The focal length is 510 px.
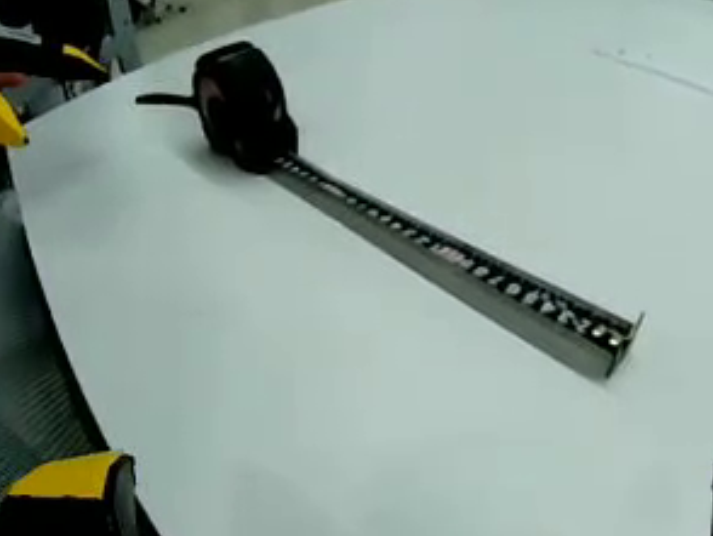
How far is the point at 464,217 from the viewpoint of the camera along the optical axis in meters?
0.289

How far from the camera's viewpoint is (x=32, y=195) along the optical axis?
0.389 metres

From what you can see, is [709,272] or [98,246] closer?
[709,272]

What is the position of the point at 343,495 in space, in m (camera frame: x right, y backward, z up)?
(-0.007, -0.181, -0.086)

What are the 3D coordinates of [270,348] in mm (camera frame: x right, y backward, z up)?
(-41, -237, -38)

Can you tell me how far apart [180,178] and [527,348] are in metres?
0.271

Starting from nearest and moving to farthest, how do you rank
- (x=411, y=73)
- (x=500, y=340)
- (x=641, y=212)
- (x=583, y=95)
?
1. (x=500, y=340)
2. (x=641, y=212)
3. (x=583, y=95)
4. (x=411, y=73)

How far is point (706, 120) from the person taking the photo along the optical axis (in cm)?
34.2

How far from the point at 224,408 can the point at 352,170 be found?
7.32 inches

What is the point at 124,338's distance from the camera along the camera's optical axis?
0.250 m

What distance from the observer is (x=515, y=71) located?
1.436 ft

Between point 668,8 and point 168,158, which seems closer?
point 168,158

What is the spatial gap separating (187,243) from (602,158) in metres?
0.278

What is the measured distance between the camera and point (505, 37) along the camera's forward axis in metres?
0.512

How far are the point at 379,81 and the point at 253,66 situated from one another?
0.493 feet

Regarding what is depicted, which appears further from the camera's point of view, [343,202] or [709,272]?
[343,202]

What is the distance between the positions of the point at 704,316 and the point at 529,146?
0.579 ft

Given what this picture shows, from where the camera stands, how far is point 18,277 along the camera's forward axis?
0.326 m

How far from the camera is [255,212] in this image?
0.317 meters

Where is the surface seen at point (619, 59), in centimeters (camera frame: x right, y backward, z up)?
(26.7, -44.4, 21.1)

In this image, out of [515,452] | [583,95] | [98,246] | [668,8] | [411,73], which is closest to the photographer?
[515,452]

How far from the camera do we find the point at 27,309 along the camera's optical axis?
30.3 centimetres

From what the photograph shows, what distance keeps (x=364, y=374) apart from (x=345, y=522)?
68 millimetres
